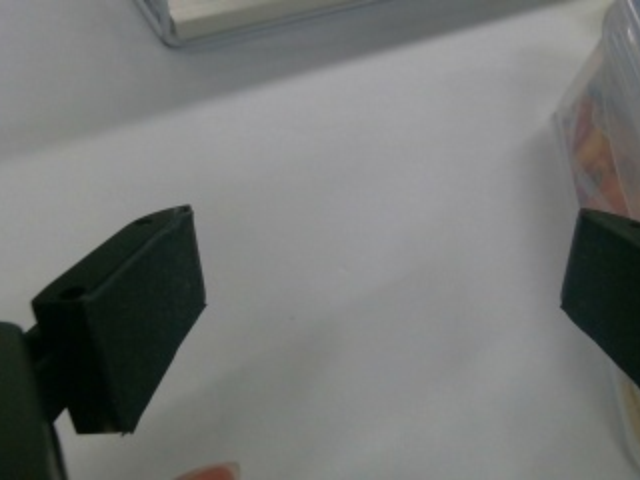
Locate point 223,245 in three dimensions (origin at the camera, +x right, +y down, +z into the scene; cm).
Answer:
(-3.5, 0.2, 16.3)

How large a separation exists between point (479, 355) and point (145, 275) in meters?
0.115

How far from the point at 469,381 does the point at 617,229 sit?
79 mm

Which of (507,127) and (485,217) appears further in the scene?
(507,127)

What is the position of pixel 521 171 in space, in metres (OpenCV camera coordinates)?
(0.095, -0.033, 0.198)

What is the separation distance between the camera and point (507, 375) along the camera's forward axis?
14.5 cm

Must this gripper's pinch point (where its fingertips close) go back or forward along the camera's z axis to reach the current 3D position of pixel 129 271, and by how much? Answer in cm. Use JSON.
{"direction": "back", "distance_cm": 3.1}

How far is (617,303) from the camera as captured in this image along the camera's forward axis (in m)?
0.081

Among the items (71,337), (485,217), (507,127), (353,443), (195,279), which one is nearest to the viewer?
(71,337)

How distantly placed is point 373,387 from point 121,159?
0.132 meters

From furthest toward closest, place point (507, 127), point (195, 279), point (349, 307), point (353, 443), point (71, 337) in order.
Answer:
point (507, 127) → point (349, 307) → point (353, 443) → point (195, 279) → point (71, 337)

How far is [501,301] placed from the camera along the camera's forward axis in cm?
16.0

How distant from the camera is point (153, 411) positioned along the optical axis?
13.1 cm

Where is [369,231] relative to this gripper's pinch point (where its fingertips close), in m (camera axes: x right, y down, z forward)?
(0.006, 0.001, 0.065)

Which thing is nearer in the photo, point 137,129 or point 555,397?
point 555,397

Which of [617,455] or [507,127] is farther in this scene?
[507,127]

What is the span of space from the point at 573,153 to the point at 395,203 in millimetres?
97

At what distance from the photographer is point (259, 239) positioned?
6.53 inches

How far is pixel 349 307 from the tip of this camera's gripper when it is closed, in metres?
0.055

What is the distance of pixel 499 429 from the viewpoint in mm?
135

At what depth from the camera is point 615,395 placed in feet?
0.472

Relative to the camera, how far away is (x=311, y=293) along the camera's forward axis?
0.510 feet

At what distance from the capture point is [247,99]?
0.206 metres

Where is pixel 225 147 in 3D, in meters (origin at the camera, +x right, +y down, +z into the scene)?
(-0.040, -0.040, 0.189)

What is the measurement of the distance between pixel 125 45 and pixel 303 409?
7.51 inches

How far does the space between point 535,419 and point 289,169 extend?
13.2cm

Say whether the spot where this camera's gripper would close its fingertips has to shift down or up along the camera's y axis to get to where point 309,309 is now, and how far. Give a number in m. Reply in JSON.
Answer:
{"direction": "down", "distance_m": 0.029}
